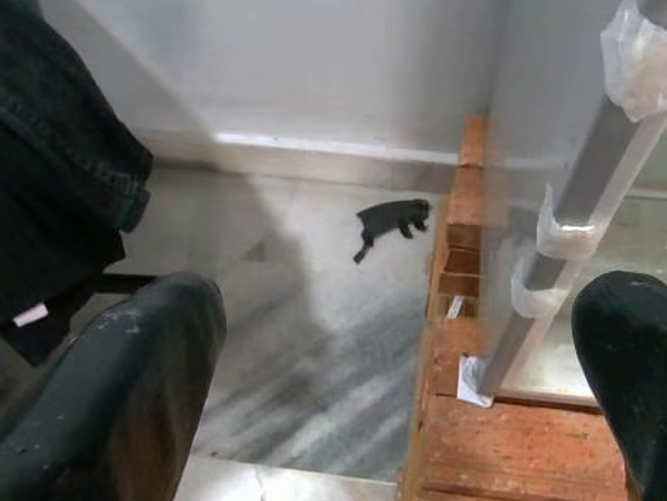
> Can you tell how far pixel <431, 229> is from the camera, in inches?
37.2
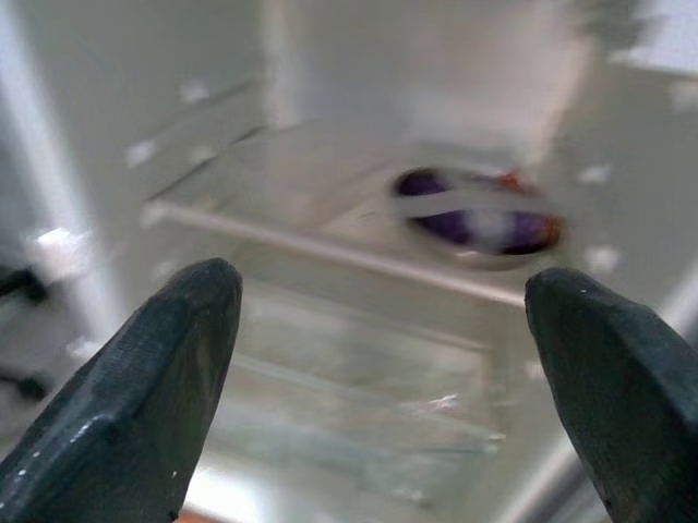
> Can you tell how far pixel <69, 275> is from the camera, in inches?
13.5
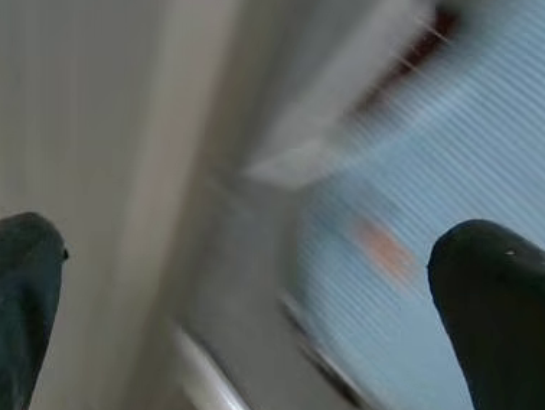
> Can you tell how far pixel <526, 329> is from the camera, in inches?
3.2
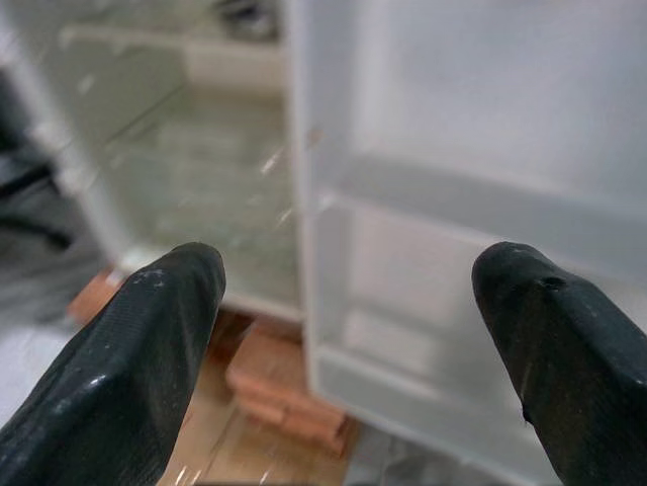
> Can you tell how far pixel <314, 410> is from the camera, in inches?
26.8
